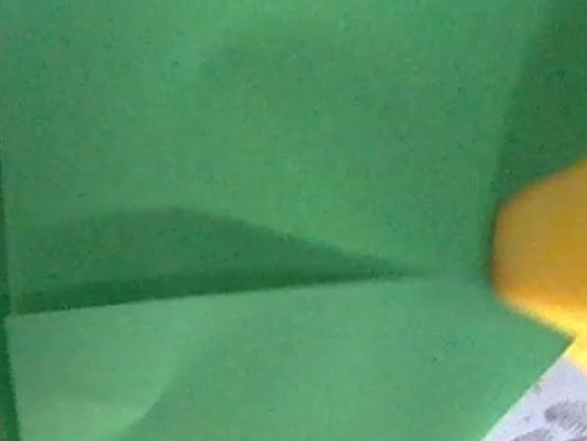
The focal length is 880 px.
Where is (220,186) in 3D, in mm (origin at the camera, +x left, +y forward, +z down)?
(11, 125, -5)

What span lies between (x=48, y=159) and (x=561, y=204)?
70 millimetres

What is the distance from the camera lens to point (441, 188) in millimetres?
136

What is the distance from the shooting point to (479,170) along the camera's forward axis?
0.451ft

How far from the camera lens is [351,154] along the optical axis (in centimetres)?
13.3

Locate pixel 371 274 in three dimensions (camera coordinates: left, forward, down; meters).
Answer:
(-0.011, 0.130, 0.008)

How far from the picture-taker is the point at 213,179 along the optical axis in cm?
12.5

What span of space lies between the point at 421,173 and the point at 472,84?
0.016 m

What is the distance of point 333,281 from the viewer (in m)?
0.128

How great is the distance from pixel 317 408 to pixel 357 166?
0.035 metres

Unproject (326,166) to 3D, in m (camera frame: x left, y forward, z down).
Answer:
(-0.004, 0.131, -0.008)

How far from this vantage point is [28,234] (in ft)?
0.385

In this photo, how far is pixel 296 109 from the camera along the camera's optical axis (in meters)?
0.130

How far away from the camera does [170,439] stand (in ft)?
0.390

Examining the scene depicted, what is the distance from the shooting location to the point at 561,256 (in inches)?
4.89

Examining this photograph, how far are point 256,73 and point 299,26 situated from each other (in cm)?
1.0

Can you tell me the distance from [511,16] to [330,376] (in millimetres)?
62
